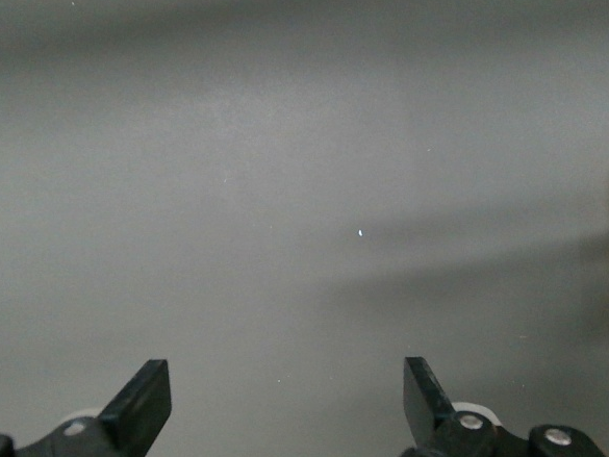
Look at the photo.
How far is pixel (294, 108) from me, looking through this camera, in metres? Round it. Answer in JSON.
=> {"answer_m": 0.46}
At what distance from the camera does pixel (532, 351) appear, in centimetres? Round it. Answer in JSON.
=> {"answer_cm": 49}
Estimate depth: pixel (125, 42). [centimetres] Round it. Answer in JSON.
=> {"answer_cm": 46}
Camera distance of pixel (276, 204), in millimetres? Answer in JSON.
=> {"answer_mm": 477}
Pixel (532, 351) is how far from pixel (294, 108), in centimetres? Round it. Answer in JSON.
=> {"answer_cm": 41}
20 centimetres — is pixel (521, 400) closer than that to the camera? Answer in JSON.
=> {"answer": false}
